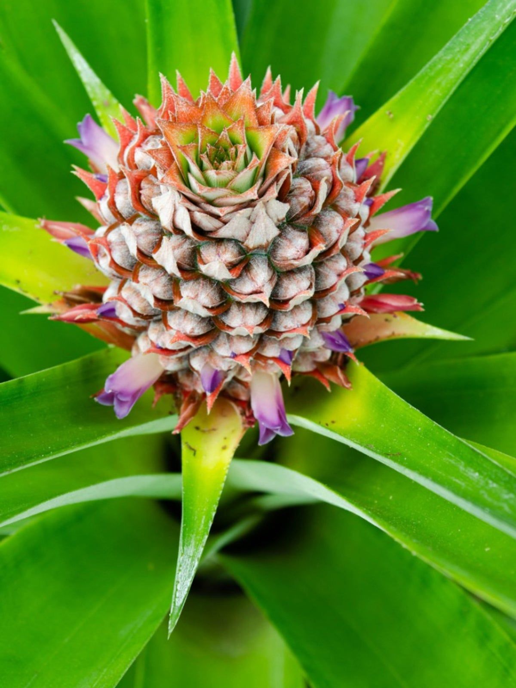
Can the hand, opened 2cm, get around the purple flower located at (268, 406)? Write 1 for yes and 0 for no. 1
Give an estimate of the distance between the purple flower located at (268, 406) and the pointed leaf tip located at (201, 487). Around 3cm, point to point.
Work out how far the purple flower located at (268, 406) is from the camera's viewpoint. Somewhere near 24cm.
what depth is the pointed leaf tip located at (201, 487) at Estimated at 23cm.
